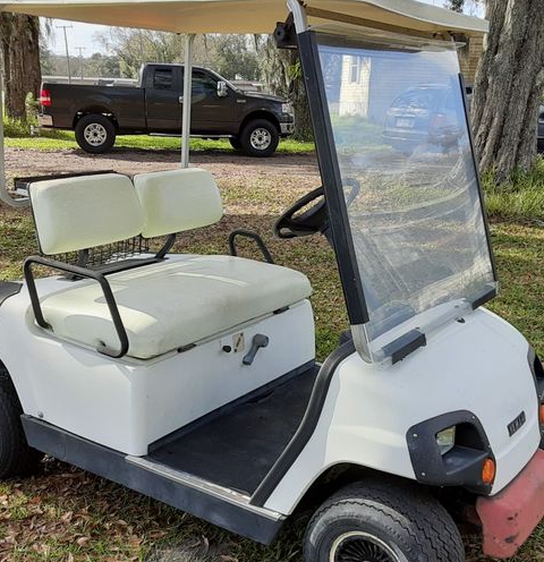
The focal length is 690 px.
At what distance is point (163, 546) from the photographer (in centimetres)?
250

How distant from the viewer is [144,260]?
3435 mm

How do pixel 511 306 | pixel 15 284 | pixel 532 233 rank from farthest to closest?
pixel 532 233 → pixel 511 306 → pixel 15 284

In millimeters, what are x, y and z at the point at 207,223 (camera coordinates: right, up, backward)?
(-338, 301, -3620)

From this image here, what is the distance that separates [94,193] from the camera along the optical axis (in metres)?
2.94

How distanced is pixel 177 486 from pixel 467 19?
6.32ft

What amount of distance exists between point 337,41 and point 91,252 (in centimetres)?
188

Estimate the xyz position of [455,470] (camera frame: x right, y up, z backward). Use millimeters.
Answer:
(506, -526, -1909)

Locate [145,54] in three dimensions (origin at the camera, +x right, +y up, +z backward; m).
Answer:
(-7.70, 13.75, -41.94)

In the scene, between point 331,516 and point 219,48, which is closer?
point 331,516

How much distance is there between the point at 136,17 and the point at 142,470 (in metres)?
2.00

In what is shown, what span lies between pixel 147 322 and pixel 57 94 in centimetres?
1135

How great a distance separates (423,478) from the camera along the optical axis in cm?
190

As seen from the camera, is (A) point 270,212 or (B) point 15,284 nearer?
(B) point 15,284

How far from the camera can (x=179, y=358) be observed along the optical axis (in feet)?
8.33

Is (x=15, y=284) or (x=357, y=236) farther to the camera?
(x=15, y=284)

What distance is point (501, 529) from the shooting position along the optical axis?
2.03m

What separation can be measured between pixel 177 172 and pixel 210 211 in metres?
0.27

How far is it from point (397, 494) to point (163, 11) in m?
2.16

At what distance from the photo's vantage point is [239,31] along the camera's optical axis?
10.9 feet

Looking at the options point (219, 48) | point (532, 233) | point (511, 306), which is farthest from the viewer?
point (219, 48)

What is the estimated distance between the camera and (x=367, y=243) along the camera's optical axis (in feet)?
6.91

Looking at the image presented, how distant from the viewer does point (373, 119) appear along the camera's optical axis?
2.17 meters
